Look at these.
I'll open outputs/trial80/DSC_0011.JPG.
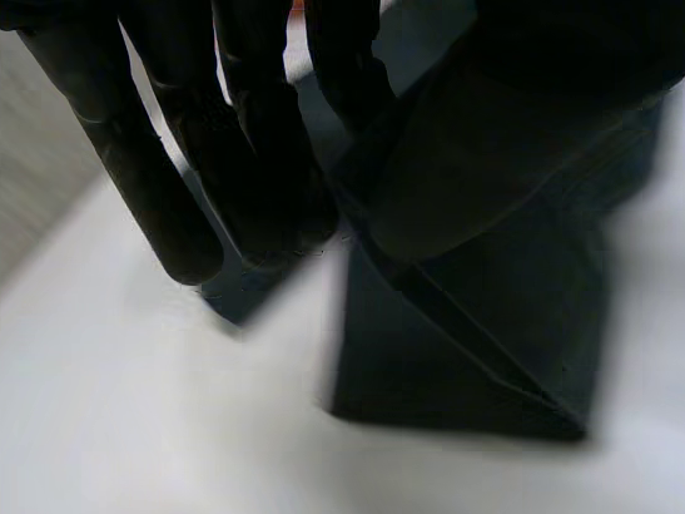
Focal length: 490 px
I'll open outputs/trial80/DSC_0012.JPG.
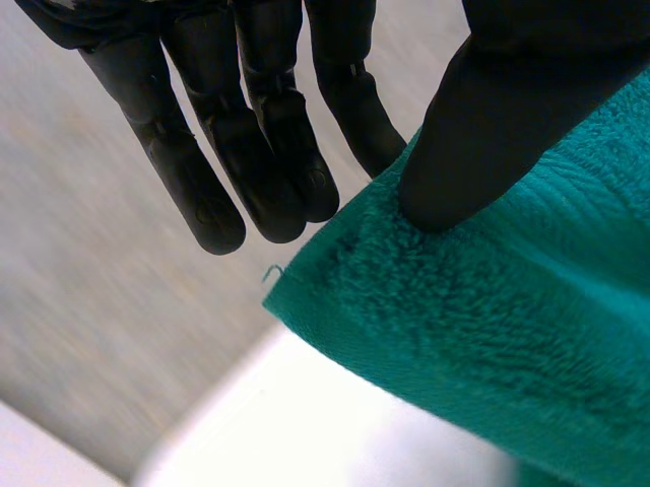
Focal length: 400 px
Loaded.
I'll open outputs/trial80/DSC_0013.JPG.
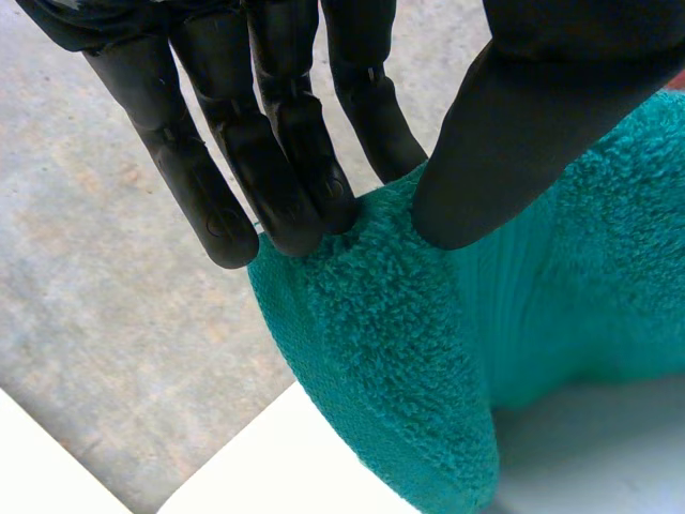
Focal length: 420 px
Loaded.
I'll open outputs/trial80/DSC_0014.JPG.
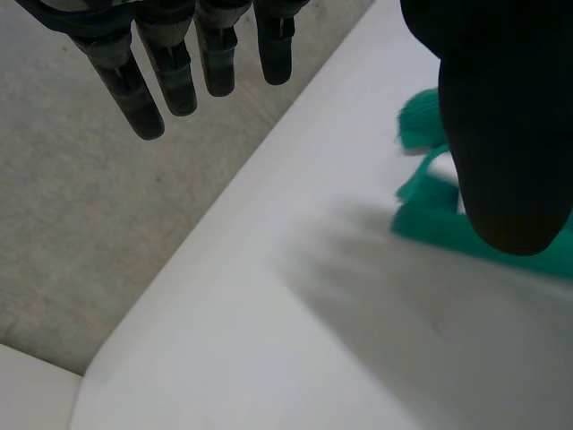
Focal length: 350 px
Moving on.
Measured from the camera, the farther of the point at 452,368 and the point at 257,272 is the point at 257,272.
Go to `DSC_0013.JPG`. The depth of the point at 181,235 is 645 millimeters.
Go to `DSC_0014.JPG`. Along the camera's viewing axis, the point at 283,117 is 635 millimeters out.
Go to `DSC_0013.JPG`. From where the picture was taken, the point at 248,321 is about 673 millimeters away.
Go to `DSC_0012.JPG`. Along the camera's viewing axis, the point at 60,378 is 539 millimeters out.
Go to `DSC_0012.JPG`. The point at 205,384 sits 606 millimeters from the camera.
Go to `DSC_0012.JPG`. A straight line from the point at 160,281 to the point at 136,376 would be 143 millimeters long.
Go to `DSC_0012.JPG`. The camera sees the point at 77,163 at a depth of 526 millimeters.
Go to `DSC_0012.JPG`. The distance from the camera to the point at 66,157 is 521 millimeters.
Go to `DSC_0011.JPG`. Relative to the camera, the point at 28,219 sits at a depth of 661 millimeters.
